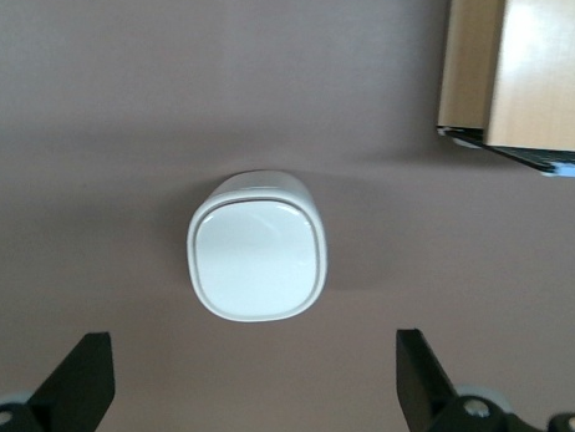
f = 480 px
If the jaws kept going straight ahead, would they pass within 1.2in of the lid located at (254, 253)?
No.
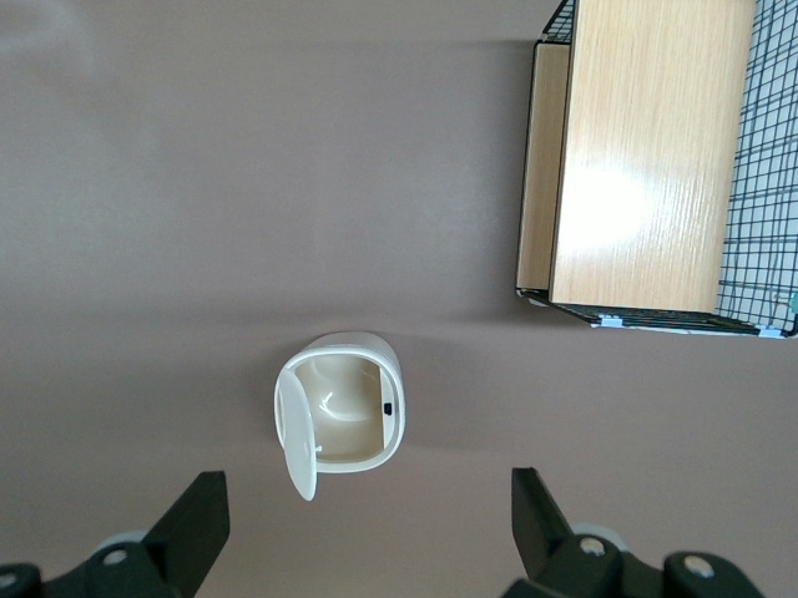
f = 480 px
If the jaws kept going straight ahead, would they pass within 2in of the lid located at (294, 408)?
No.
